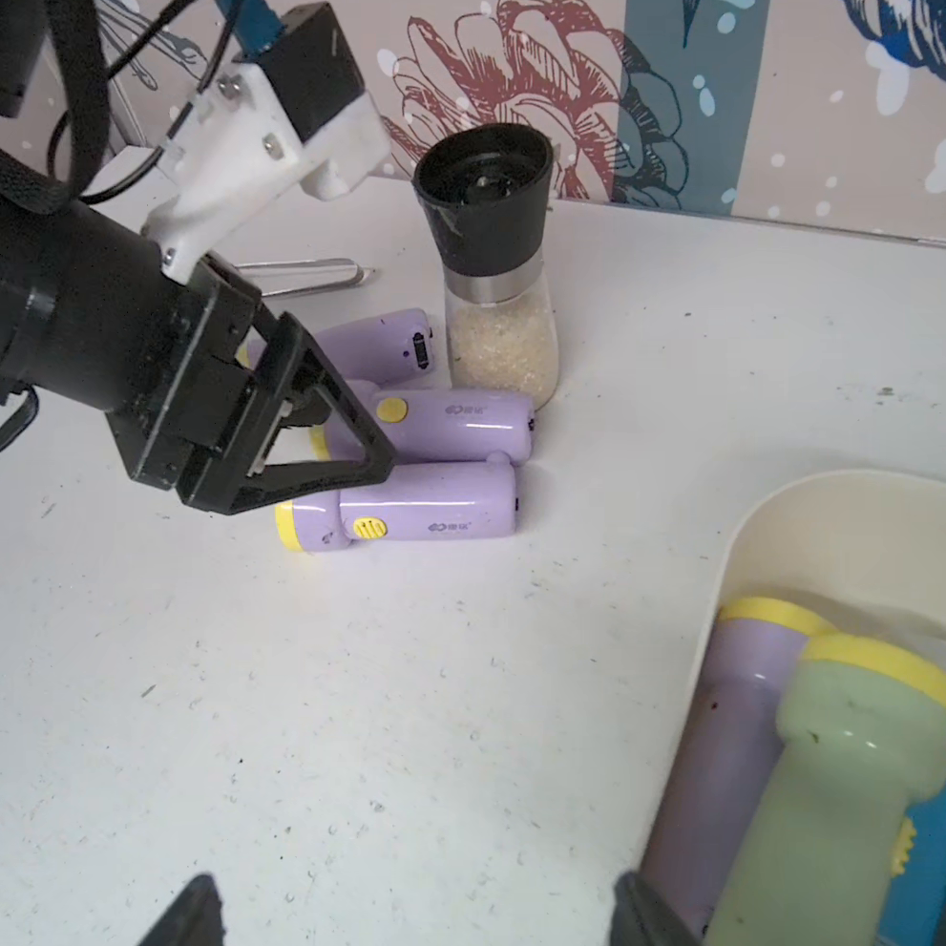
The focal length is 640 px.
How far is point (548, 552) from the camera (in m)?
0.327
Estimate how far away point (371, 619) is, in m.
0.327
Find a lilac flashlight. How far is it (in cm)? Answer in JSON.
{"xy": [456, 499], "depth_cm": 31.4}
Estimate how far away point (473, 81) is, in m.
0.492
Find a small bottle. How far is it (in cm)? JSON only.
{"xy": [482, 173], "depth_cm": 29.8}
